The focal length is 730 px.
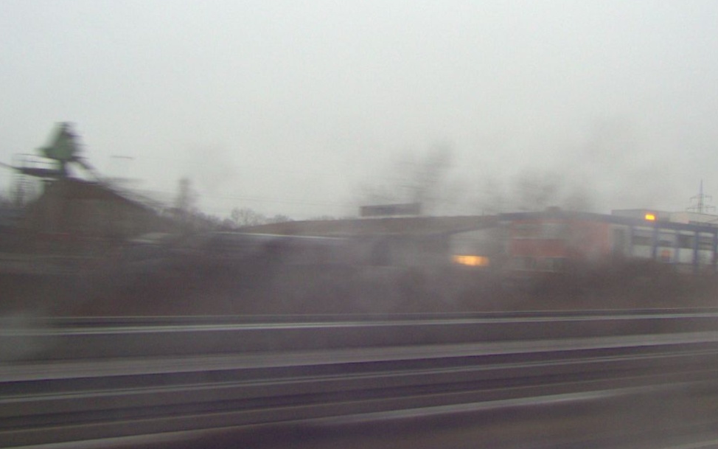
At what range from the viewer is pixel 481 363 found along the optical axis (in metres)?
7.24

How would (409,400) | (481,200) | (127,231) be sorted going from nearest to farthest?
(409,400)
(127,231)
(481,200)

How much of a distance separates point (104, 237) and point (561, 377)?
17671mm

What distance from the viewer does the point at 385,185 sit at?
30272mm

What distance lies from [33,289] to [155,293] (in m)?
3.76

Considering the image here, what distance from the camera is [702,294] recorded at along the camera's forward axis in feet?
107

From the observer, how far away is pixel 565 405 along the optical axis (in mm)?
8130

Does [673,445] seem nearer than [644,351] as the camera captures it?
Yes

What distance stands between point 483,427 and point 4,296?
1492 cm

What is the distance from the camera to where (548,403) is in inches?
319

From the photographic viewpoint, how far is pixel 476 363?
7.36m

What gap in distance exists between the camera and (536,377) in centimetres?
724

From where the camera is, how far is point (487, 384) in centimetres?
688

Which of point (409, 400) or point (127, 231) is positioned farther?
point (127, 231)

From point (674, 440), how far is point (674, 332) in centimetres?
258

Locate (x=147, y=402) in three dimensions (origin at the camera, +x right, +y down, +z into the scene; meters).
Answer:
(-1.55, 1.25, 5.27)

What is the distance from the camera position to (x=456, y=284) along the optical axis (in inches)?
1181

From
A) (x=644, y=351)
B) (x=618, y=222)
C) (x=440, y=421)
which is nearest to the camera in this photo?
(x=440, y=421)

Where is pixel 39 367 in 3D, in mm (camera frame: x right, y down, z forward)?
(-2371, 1020, 5356)

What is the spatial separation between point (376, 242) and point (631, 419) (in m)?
16.9

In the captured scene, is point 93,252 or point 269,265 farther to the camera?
point 93,252

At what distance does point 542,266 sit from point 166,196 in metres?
17.5

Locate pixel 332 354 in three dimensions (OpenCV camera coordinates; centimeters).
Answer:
(-24, 116, 664)
